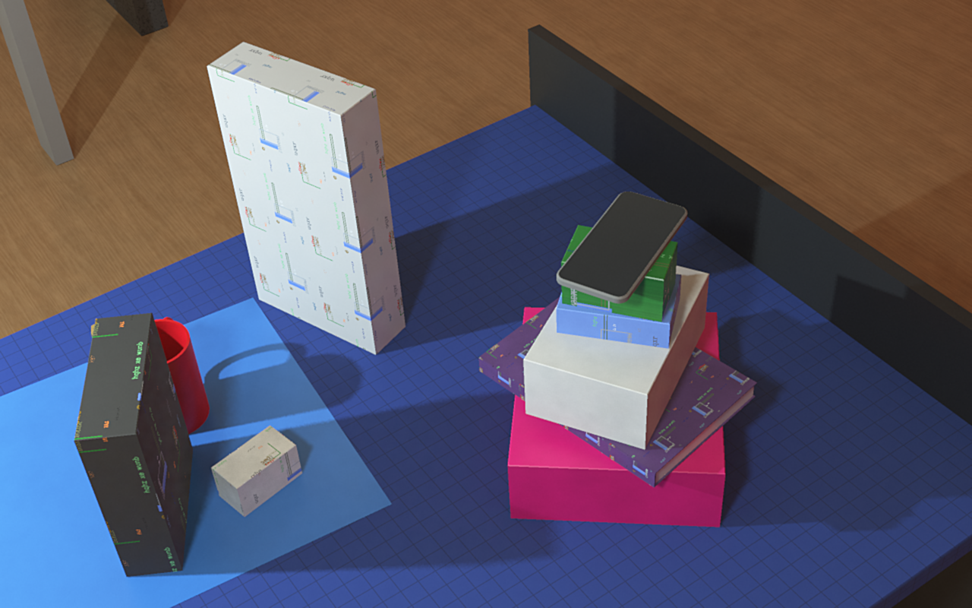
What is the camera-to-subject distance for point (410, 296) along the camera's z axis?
1614 mm

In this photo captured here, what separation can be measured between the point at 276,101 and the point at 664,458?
1.762 feet

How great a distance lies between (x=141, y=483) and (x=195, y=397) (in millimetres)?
223

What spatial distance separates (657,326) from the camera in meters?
1.250

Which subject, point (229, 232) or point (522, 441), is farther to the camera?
point (229, 232)

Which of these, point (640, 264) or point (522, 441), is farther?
point (522, 441)

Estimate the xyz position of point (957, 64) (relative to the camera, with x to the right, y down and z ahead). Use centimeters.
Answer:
(109.3, -55.3, 305.0)

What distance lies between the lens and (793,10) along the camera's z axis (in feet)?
10.725

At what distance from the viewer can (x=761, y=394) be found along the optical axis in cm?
146.3

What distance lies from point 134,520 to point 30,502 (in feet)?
0.654

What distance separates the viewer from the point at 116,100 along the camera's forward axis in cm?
311.9

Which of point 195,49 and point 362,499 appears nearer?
point 362,499

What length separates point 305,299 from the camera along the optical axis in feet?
5.114

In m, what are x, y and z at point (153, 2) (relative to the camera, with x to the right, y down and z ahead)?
(-0.832, -0.754, 3.299)

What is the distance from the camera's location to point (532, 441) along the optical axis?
131.8 centimetres

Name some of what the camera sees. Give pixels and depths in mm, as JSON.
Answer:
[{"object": "phone", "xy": [622, 247], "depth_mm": 1235}]

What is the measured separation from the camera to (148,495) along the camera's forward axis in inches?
48.93

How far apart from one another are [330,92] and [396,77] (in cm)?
181.4
